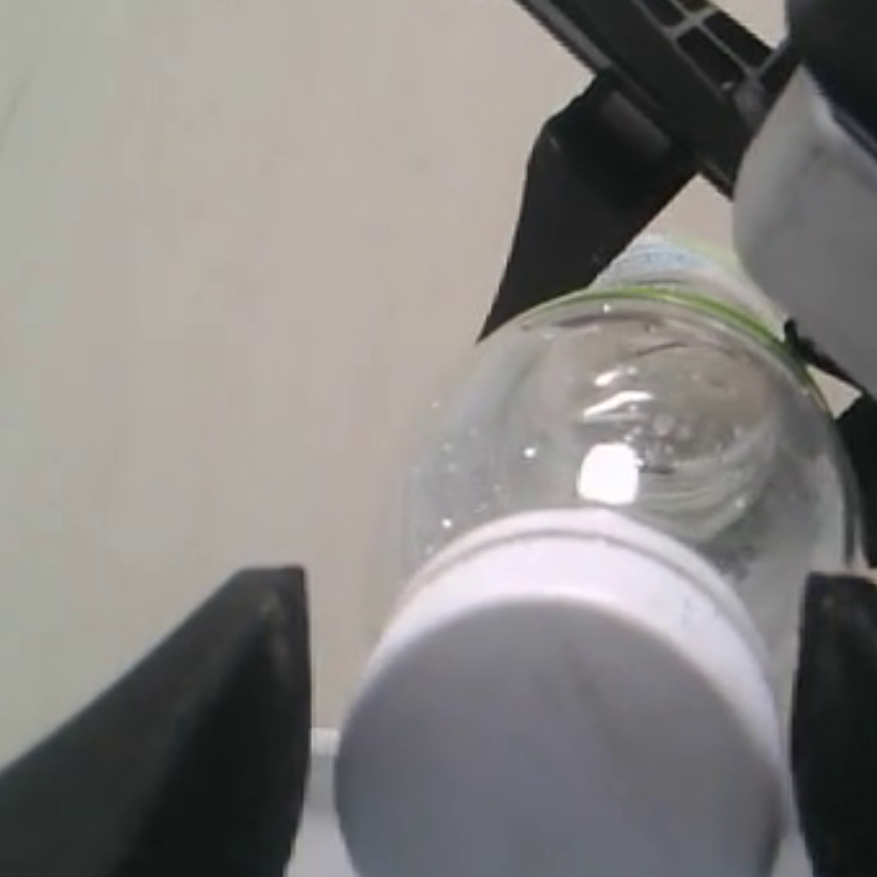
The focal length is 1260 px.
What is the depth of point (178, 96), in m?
0.392
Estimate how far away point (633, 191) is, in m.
0.214
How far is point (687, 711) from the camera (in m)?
0.106
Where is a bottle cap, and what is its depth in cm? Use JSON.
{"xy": [564, 777], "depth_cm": 10.8}
